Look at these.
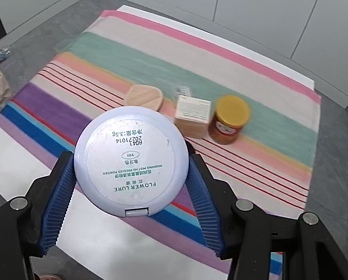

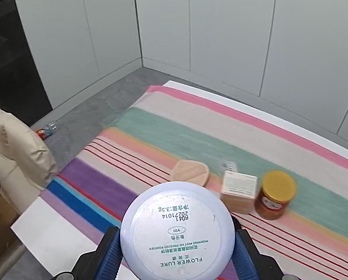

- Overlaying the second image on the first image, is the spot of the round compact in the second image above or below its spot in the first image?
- Below.
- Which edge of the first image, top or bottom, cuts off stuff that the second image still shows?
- Top.
